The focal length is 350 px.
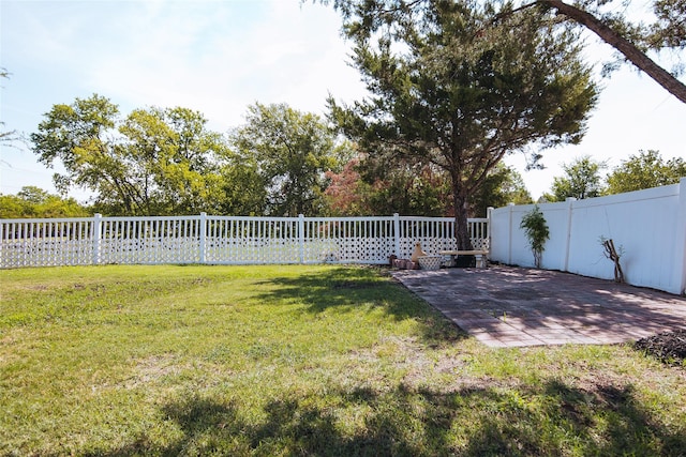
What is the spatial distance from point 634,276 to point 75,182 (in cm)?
2518

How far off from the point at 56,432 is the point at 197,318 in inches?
86.0

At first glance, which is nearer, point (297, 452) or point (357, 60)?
point (297, 452)

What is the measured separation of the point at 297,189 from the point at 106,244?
13199 mm

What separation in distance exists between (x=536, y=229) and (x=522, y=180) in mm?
16501

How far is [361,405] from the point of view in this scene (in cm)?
204

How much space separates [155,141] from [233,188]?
5.10 meters

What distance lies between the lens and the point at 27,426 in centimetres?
185

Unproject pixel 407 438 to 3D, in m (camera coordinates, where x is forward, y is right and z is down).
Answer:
(1.74, 0.32, 1.04)

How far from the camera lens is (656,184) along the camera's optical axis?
16.1 m

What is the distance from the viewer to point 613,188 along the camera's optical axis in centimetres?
1814

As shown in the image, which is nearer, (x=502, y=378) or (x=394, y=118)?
(x=502, y=378)

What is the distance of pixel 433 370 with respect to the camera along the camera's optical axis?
2.53m

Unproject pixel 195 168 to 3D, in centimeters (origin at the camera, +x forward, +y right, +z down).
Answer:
(2347, -982, -400)

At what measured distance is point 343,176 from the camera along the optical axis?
15336 millimetres

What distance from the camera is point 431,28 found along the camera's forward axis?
5.68 meters

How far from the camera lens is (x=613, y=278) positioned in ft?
22.0

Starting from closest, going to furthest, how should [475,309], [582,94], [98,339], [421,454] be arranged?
[421,454]
[98,339]
[475,309]
[582,94]

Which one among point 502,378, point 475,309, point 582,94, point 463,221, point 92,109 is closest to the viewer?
point 502,378

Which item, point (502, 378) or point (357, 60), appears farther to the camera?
point (357, 60)

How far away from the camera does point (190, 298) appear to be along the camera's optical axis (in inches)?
202

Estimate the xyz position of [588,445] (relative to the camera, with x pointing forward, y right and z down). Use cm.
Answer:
(167, 117, 103)

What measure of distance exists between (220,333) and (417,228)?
8.28m
